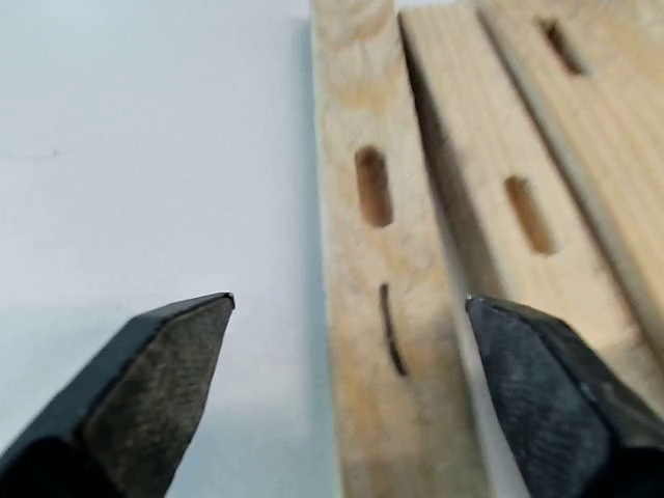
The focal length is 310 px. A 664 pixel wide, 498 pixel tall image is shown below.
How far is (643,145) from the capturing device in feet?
0.380

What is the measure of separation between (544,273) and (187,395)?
10.8 centimetres

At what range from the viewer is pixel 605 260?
103 millimetres

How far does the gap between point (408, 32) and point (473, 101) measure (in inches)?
2.07

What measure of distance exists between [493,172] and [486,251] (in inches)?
1.21

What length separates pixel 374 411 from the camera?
0.084 meters

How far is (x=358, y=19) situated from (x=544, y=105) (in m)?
0.088

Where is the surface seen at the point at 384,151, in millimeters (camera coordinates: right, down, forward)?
(15, -43, 112)

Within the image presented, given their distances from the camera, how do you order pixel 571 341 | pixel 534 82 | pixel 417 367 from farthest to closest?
pixel 534 82
pixel 417 367
pixel 571 341

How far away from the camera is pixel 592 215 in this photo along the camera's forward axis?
0.359 feet

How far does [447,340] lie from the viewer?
9.0 cm

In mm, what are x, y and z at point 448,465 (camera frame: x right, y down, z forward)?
(26, 47, 77)

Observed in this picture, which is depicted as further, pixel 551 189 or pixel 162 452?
pixel 551 189

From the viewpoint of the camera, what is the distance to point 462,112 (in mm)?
128

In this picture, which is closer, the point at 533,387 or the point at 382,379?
the point at 533,387

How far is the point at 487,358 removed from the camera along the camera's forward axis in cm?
7.7

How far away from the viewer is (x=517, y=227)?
0.107 m

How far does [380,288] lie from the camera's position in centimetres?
9.6

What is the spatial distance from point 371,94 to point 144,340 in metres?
0.116

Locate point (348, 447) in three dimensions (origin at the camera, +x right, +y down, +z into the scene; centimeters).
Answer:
(0.2, 4.3, 7.8)

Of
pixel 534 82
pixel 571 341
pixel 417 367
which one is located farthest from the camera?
pixel 534 82

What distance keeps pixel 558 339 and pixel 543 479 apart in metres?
0.027
